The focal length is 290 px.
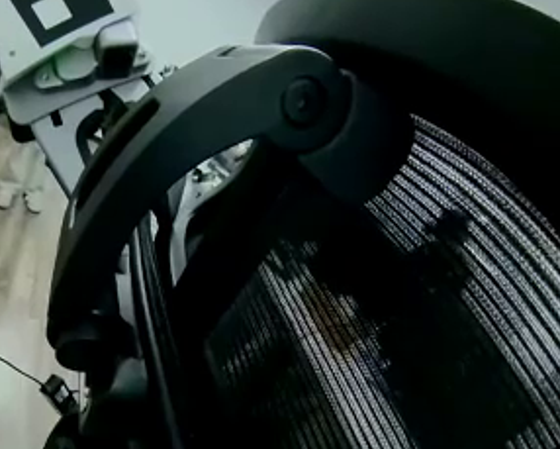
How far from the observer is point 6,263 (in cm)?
112.4

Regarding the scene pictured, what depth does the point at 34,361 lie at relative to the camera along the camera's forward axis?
827 millimetres

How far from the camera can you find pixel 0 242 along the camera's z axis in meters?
1.209

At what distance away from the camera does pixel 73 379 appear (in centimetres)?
88.7

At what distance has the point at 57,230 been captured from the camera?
5.357 feet

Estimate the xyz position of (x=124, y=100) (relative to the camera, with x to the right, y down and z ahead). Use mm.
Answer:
(-97, -89, 188)

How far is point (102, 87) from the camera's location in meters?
0.179

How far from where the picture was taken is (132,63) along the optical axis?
187 mm

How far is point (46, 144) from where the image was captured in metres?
0.161

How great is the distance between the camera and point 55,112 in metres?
0.163
